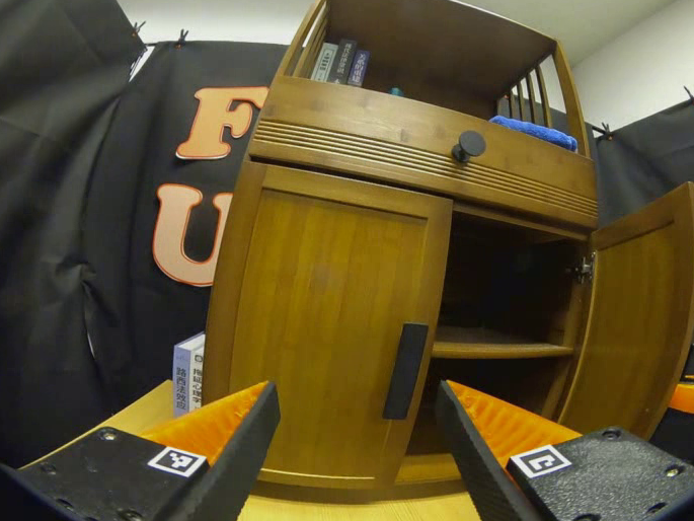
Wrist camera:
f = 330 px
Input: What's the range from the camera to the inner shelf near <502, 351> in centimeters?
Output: 40.1
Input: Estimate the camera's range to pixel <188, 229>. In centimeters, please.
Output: 83.5
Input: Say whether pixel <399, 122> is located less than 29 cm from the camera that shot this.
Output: Nope
